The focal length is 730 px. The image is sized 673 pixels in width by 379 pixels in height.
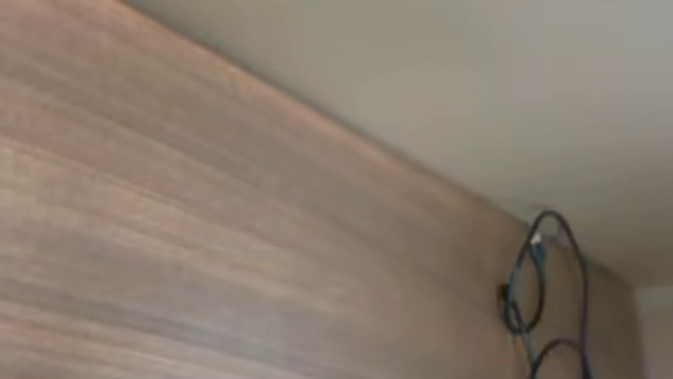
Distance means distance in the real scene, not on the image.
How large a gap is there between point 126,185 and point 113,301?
0.08 m

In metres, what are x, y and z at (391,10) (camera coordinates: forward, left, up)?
(0.535, -0.038, 0.128)

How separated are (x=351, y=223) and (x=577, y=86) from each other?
0.707 feet

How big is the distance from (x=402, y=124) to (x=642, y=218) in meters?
0.34

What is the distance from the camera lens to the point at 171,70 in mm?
531

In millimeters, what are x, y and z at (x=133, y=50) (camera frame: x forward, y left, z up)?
(511, 145, 99)

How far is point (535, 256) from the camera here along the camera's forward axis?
86.6 centimetres

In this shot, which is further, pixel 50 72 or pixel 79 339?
pixel 50 72

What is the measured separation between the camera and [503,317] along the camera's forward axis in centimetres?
77.6

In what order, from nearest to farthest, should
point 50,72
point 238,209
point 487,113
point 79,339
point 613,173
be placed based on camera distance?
point 79,339 < point 50,72 < point 238,209 < point 487,113 < point 613,173

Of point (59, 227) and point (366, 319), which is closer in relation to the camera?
point (59, 227)

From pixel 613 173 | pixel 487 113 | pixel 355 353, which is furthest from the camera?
pixel 613 173

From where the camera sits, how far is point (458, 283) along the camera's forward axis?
0.73 meters

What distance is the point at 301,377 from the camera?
54.2 centimetres

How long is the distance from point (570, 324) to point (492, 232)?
174mm

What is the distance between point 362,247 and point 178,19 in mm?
247

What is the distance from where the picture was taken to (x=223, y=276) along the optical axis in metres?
0.51

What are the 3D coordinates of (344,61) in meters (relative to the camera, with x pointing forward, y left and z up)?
(0.590, -0.005, 0.102)

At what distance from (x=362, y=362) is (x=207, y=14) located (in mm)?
301

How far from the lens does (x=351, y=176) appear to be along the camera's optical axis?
0.65 m

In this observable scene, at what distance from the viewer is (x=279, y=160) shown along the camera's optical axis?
59.0 cm

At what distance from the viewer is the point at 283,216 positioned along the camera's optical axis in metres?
0.58

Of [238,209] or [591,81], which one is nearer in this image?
[238,209]
